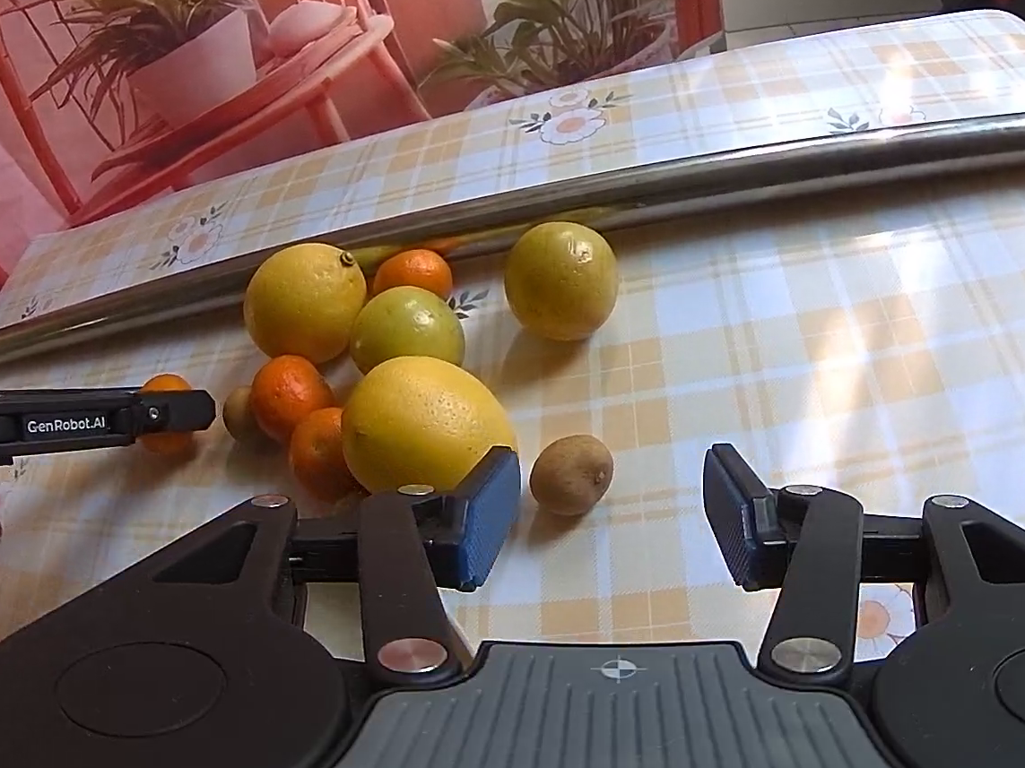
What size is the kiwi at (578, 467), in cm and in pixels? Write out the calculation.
Physical size ~ 3.1 cm
Opposite edges: (540, 506), (603, 443)
Size in pixels = sqrt((603 - 540)**2 + (506 - 443)**2) = 89 px
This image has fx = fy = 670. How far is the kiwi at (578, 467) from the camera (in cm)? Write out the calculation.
Distance from the camera = focal length * physical size / size in pixels = 670 * 3.1 / 89 = 23.3 cm
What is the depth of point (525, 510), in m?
0.23
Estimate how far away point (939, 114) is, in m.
0.33
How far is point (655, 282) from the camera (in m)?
0.29
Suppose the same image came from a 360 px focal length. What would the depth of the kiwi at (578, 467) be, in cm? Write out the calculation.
Distance from the camera = focal length * physical size / size in pixels = 360 * 3.1 / 89 = 12.5 cm
